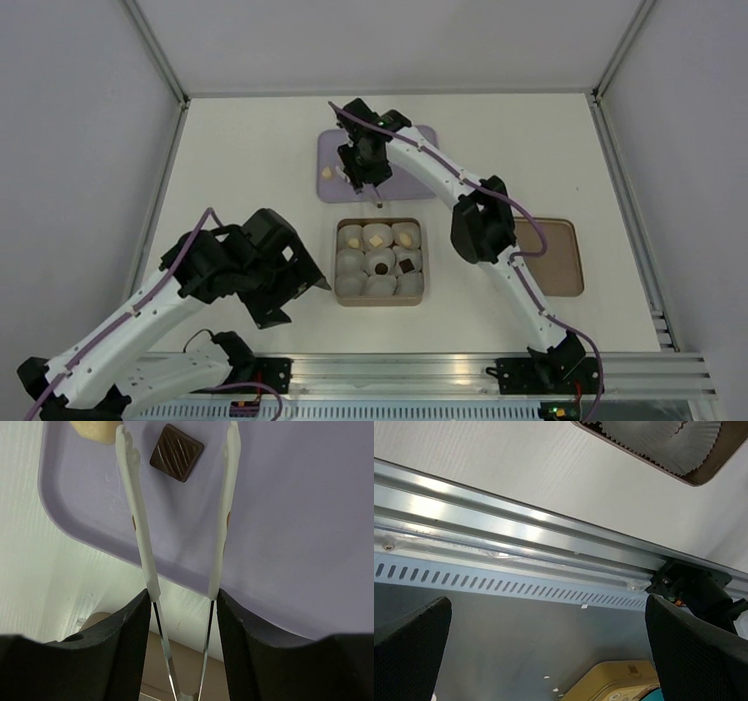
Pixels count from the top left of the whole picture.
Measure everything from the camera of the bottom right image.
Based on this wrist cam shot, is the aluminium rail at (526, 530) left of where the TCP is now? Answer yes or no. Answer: yes
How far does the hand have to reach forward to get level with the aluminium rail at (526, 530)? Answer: about 163 mm
